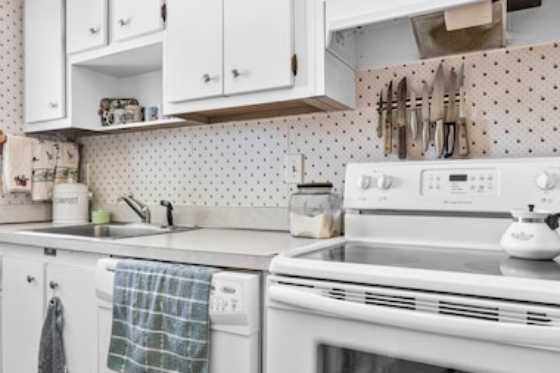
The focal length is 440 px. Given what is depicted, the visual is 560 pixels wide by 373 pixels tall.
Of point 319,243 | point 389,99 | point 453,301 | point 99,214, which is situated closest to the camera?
point 453,301

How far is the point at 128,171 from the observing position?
2542 mm

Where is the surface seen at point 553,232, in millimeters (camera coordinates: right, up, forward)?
(708, -120, 1168)

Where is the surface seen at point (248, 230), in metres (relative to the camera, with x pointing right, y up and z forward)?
(-0.15, -0.21, 2.04)

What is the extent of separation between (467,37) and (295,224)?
3.01 ft

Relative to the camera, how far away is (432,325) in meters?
0.95

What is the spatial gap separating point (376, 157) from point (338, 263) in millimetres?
810

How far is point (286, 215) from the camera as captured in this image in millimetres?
1990

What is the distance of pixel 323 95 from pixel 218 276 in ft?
2.48

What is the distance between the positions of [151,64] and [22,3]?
0.94 m

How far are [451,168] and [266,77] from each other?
75 cm

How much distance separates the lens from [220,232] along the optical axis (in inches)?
78.4

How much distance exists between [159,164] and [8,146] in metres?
0.84

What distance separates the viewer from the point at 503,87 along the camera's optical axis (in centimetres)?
163

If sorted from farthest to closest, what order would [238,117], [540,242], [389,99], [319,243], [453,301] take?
[238,117] > [389,99] > [319,243] > [540,242] > [453,301]

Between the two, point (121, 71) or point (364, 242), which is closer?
point (364, 242)

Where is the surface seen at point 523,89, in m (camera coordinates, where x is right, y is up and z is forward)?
(0.86, 0.34, 1.60)

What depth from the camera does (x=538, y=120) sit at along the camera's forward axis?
1.57 meters

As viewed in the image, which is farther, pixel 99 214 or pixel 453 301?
pixel 99 214

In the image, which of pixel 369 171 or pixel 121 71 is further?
pixel 121 71

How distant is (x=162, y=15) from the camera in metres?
1.97

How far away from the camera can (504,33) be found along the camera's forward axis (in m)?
1.58

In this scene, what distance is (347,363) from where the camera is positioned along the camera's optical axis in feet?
3.63
